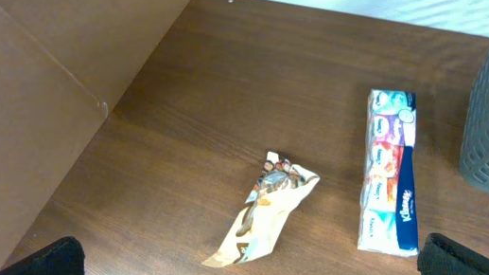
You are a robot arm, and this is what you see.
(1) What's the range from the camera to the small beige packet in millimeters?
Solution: 480
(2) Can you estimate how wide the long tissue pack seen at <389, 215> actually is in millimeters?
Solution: 67
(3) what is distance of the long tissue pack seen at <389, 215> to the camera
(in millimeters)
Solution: 434
